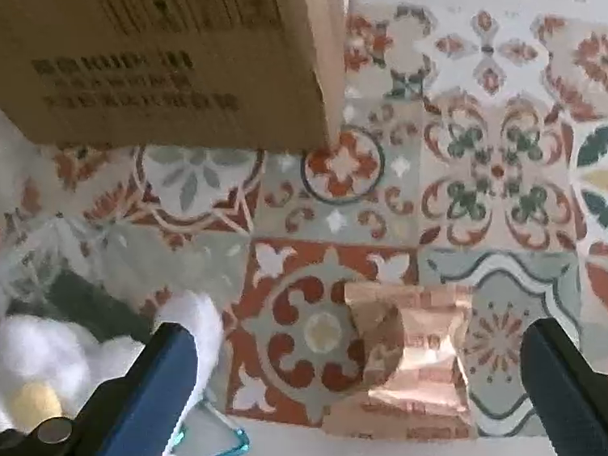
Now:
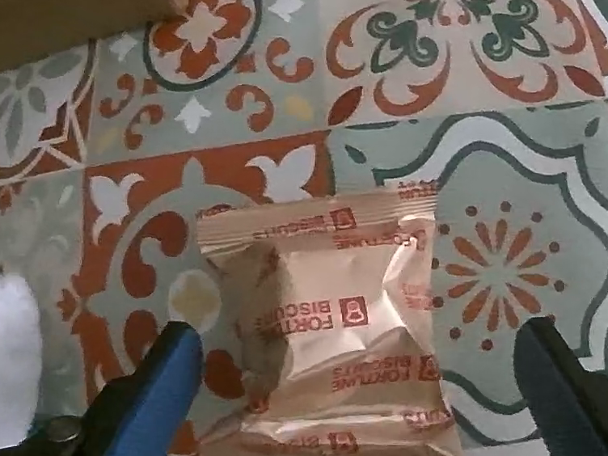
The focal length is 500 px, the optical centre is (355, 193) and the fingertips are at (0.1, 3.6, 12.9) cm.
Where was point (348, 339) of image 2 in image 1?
[429, 355]
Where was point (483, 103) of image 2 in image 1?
[506, 246]
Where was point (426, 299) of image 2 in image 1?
[461, 348]
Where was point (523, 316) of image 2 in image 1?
[512, 365]
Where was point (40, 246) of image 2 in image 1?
[206, 279]
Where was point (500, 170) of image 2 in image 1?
[509, 285]
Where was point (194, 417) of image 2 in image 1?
[309, 401]
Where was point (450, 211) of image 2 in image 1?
[479, 304]
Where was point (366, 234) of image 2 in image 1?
[439, 306]
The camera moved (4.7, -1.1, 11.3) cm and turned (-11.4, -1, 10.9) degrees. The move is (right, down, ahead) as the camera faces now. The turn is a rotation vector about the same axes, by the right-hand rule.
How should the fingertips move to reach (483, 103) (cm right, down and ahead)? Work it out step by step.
Match in image 1: (506, 246)
Lens distortion: too large to triangulate
Depth ~ 15.1 cm
Right of the camera ~ 4.0 cm
Down from the camera ~ -2.8 cm
Offset = (right, down, depth) - fingertips = (4.0, -2.8, 15.1) - (0.1, 3.6, 12.9) = (3.9, -6.4, 2.2) cm
Would closing now pinch that exact spot? no
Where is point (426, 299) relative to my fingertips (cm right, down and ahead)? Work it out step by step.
Match in image 1: (461, 348)
Lens distortion: too large to triangulate
Depth ~ 13.1 cm
Right of the camera = (x - centre x) * depth / focal length = (426 - 355) * 13.1 / 500 = 1.9 cm
Down from the camera = (y - centre y) * depth / focal length = (299 - 193) * 13.1 / 500 = 2.8 cm
Offset = (right, down, depth) - fingertips = (1.9, 2.8, 13.1) - (0.1, 3.6, 12.9) = (1.8, -0.8, 0.2) cm
Would closing now pinch that exact spot? yes
